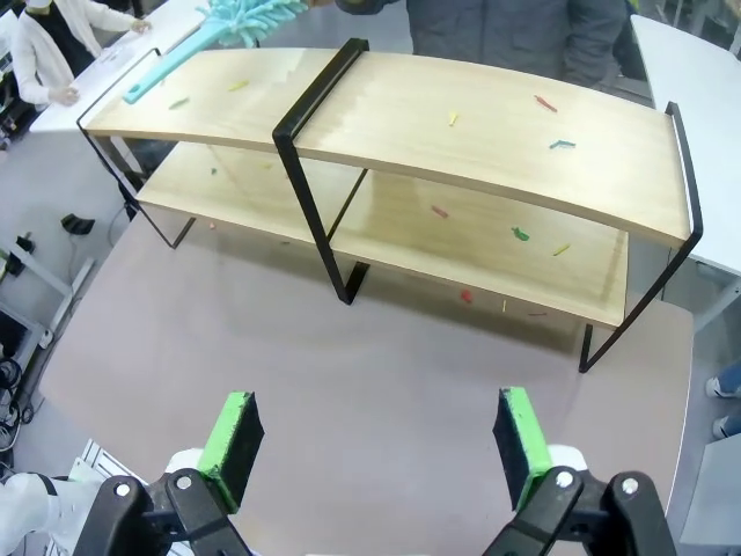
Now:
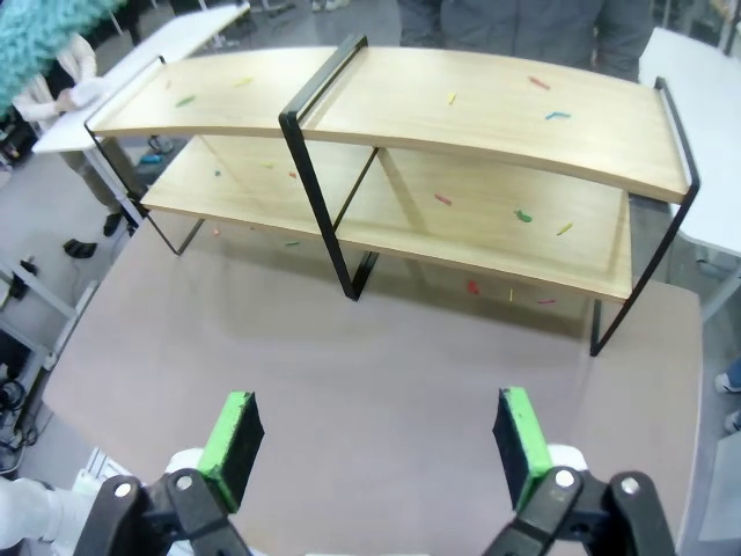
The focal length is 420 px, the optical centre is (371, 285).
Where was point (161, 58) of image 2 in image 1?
[156, 50]
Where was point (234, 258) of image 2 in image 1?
[229, 255]
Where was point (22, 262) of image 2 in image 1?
[19, 238]
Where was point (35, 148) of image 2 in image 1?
[31, 128]
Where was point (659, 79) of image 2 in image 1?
[671, 104]
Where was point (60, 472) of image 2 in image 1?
[56, 450]
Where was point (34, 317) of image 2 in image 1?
[30, 295]
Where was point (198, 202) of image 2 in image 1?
[194, 201]
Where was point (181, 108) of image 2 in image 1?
[174, 111]
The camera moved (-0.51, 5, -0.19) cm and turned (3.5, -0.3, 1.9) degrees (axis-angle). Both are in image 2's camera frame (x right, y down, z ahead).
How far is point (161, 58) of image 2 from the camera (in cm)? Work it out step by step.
Same point in image 1: (156, 50)
Lens distortion: too large to triangulate
Depth ≈ 62.2 cm
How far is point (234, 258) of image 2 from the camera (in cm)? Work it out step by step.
Same point in image 1: (229, 255)
Lens distortion: small
Corrected for the turn = (229, 255) rotated by (-3.5, 0.3, -1.9) degrees = (231, 285)
Parallax in y = 285 - 258 = 27 px
Pixels from centre = 285 - 285 = 0 px
Depth = (focal length * move down - pixels from centre * move ahead) / parallax = (420 * 5 - 0 * (-0.19)) / 27 = (2100 - 0) / 27 = 2100 / 27 = 77.8 cm
